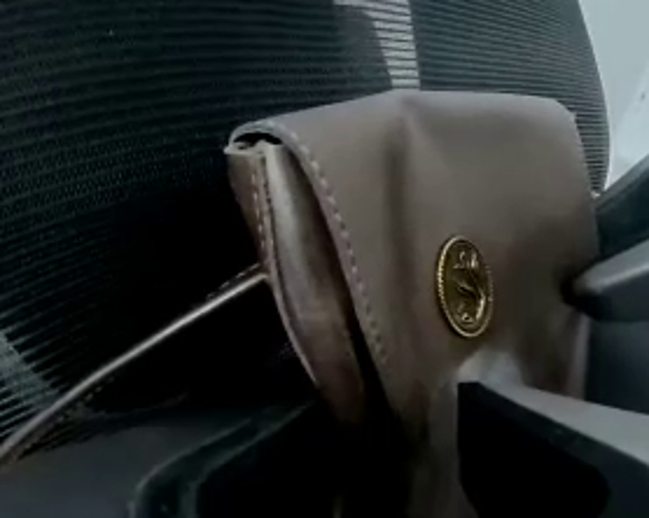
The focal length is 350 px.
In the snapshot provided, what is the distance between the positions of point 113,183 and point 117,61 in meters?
0.036

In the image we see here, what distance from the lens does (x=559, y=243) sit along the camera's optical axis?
0.401 ft

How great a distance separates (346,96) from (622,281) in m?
0.124

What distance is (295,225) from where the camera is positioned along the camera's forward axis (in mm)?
87

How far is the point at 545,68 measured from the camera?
186mm

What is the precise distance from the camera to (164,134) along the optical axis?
0.101m

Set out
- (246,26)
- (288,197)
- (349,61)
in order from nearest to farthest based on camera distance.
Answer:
(288,197)
(246,26)
(349,61)

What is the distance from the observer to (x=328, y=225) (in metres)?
0.089

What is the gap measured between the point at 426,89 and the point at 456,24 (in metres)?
0.050

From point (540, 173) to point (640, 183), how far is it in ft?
0.209

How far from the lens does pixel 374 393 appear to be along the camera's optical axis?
0.302ft

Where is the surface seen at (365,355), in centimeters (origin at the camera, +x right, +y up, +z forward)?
(1.0, -2.6, 9.2)

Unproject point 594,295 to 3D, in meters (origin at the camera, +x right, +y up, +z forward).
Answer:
(0.098, -0.016, 0.106)

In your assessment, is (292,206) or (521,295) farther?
(521,295)

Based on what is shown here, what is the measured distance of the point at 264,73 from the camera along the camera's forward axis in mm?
113

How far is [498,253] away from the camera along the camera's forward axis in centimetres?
11.5

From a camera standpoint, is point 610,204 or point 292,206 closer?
point 292,206
